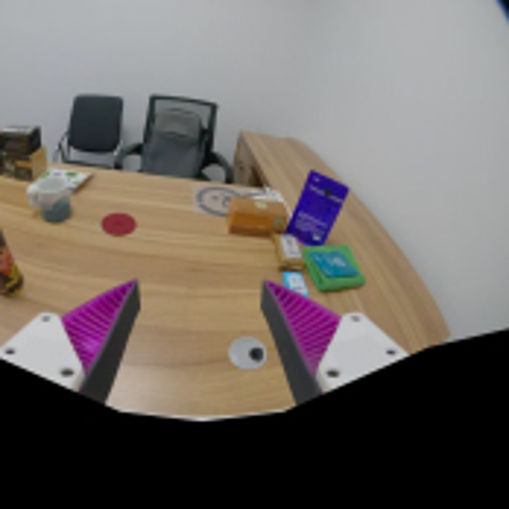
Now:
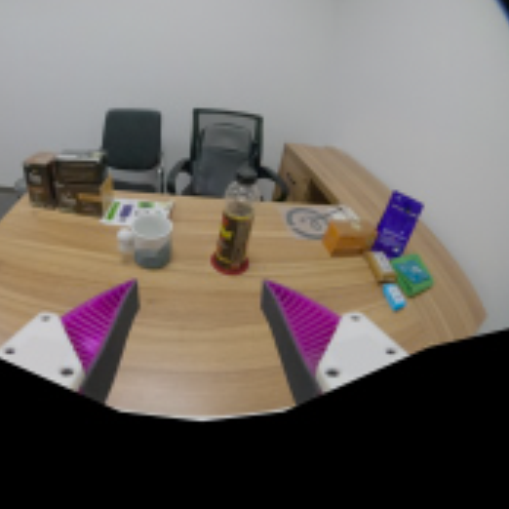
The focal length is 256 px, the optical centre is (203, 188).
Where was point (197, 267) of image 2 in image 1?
[88, 225]
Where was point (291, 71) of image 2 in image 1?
[256, 62]
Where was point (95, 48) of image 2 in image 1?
[70, 38]
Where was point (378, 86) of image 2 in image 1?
[340, 76]
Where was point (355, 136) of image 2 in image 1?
[316, 127]
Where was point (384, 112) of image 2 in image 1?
[344, 102]
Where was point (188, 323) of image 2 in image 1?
[60, 266]
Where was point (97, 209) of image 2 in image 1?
[29, 174]
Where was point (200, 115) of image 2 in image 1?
[156, 101]
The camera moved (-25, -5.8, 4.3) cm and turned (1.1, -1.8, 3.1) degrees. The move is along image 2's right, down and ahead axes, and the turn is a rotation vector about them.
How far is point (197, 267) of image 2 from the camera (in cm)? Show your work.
Same point in image 1: (88, 225)
Lens distortion: too large to triangulate
Depth by eye ≈ 55.8 cm
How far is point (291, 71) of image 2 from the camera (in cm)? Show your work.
Same point in image 1: (256, 62)
Lens distortion: too large to triangulate
Depth by eye ≈ 164.9 cm
